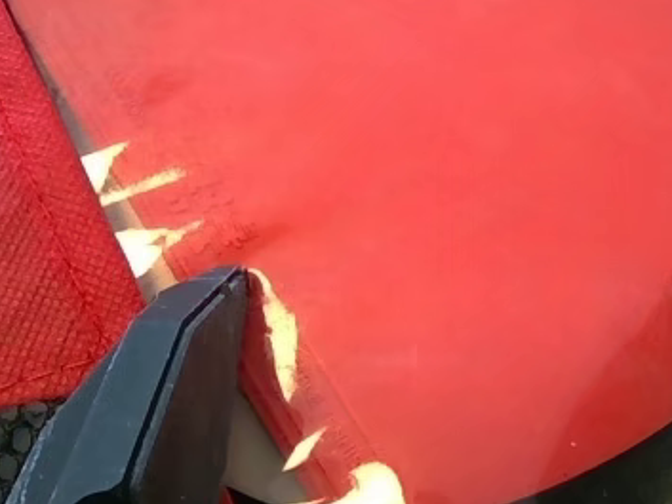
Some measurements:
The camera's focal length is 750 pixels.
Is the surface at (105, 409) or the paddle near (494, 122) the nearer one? surface at (105, 409)
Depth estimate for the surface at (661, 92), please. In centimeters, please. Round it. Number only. 13
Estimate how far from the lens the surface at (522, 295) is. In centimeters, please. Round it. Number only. 13
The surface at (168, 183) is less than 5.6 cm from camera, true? Nope
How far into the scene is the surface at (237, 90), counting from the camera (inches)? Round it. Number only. 6
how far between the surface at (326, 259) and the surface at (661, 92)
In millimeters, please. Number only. 70
